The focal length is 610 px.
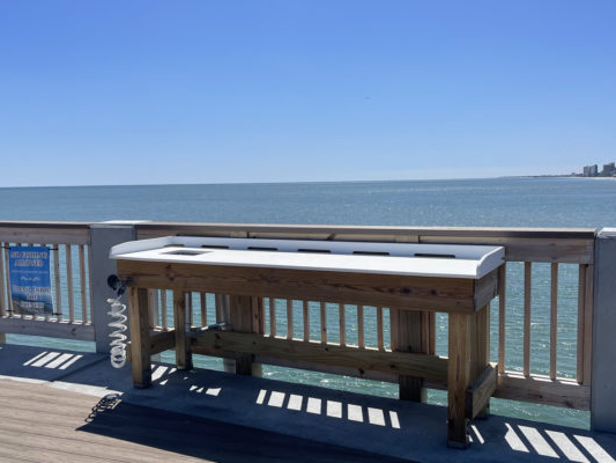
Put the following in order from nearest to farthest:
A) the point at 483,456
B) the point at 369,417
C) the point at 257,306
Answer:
the point at 483,456, the point at 369,417, the point at 257,306

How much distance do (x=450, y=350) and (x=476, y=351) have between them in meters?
0.42

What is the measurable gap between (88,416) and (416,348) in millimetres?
1966

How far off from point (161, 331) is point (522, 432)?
2696 millimetres

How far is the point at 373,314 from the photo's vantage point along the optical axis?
10945mm

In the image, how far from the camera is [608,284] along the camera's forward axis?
322 cm

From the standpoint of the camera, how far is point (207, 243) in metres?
4.27

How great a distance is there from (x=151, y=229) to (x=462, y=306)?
2.60m

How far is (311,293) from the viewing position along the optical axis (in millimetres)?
3261

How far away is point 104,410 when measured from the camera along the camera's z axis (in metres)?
3.57

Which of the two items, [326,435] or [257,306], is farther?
[257,306]

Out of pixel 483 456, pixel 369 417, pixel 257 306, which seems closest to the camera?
pixel 483 456

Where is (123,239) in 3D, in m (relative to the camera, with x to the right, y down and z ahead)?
(-1.43, 0.06, 4.66)

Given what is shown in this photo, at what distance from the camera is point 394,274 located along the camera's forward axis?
3027 millimetres

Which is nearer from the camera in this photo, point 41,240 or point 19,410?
point 19,410

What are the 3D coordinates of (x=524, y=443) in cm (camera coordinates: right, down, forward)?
(110, 109, 314)

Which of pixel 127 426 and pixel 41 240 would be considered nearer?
pixel 127 426

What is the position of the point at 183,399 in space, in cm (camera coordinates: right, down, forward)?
(-78, 105, 378)

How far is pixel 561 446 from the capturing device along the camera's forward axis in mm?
3115

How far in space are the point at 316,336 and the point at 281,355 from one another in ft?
17.1

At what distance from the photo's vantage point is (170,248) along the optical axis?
168 inches

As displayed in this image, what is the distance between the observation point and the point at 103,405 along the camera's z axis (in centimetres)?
365

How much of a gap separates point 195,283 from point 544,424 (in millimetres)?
2138
